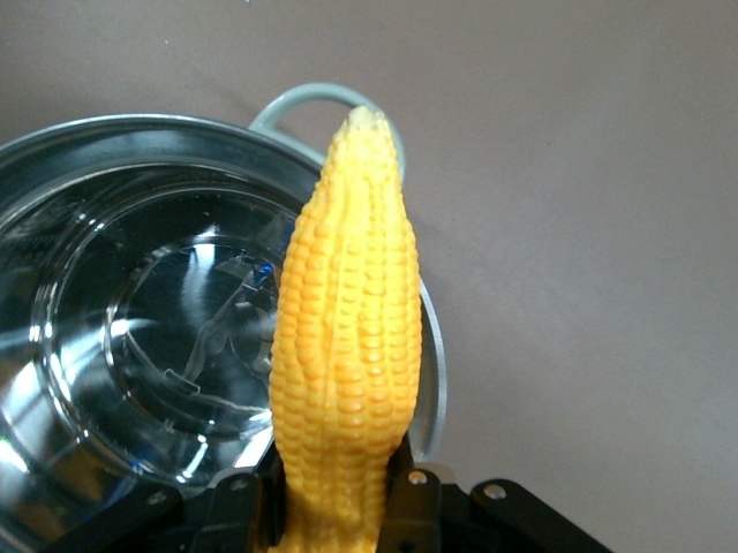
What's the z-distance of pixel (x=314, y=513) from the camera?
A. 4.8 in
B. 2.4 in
A
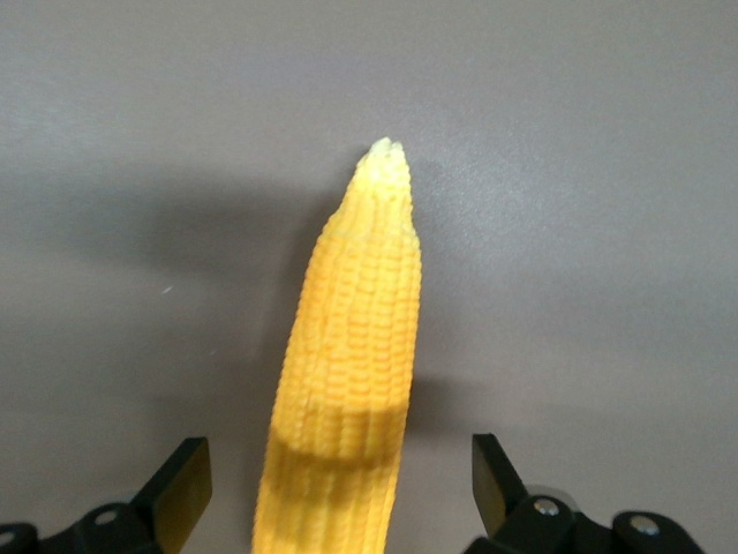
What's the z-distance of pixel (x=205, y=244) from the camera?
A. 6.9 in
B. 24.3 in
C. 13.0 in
A
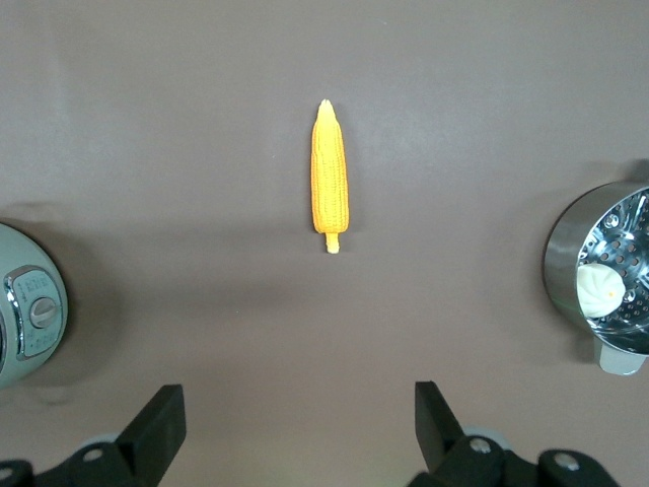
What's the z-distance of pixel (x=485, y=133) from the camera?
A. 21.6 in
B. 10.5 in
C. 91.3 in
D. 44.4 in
A
